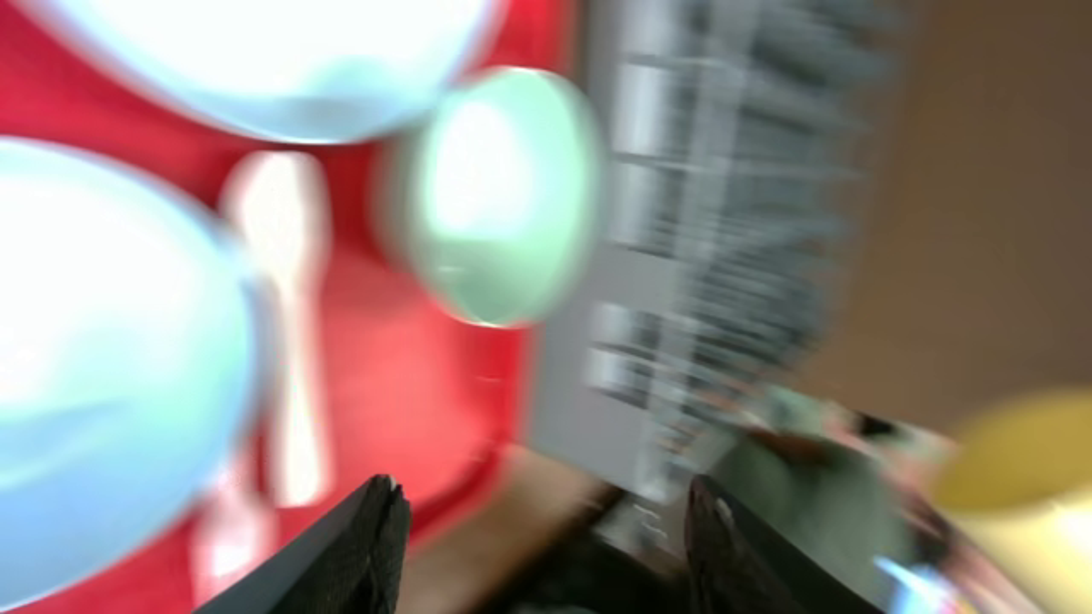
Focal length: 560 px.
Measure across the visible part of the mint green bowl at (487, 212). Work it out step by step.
Actual size ≈ 12.2 cm
Opposite edges: (469, 321), (511, 69)
Size in pixels = √((511 − 469)² + (321 − 69)²) = 255 px
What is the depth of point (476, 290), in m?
0.30
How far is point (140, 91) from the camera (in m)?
0.17
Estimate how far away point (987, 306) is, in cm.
70.0
